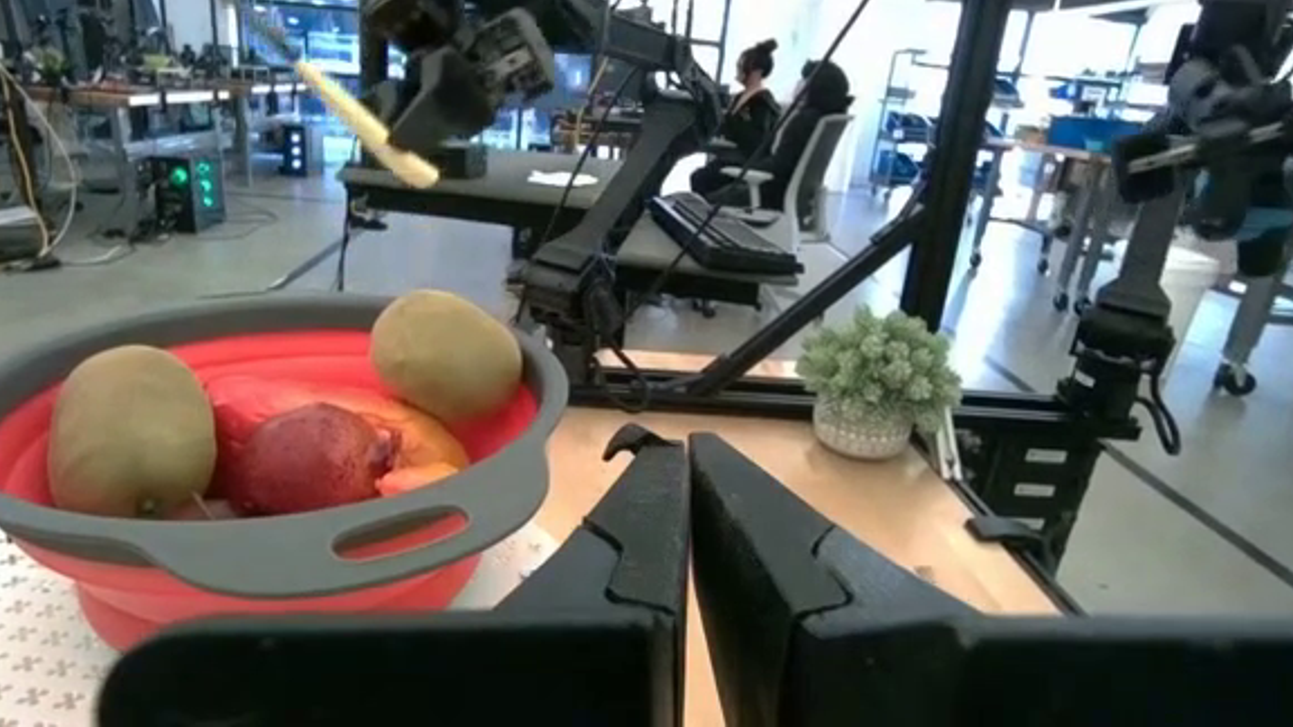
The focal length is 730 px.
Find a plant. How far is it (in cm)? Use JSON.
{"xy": [874, 369], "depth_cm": 65.3}
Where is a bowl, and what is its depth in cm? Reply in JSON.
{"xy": [380, 555], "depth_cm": 18.1}
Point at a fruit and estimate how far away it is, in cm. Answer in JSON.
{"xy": [131, 422], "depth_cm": 23.4}
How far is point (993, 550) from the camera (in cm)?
57.9
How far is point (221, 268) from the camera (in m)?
3.88
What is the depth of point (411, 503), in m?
0.19
